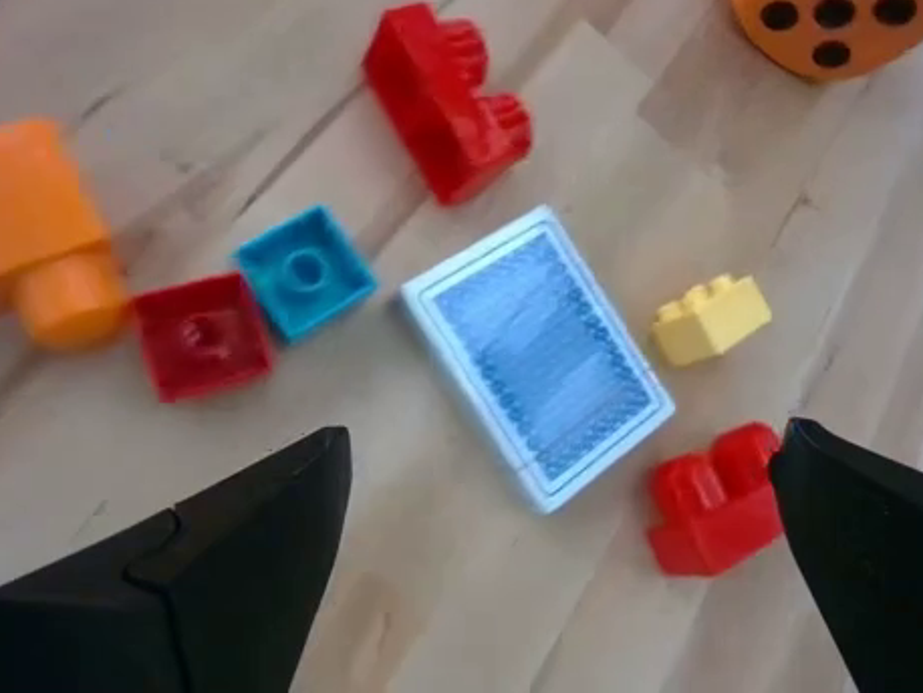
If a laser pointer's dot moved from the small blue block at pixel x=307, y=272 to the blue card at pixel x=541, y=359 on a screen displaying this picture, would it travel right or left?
right
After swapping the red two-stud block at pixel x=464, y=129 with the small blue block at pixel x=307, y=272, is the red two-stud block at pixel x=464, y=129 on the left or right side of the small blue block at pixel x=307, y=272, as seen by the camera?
left
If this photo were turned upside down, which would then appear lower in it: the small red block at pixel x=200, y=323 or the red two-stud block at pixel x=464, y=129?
the red two-stud block
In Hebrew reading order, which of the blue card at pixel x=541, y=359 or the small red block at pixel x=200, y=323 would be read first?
the blue card
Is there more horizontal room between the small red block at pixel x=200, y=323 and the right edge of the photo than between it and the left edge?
yes
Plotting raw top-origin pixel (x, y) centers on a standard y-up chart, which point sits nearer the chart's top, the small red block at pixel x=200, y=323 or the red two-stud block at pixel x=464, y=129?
the small red block
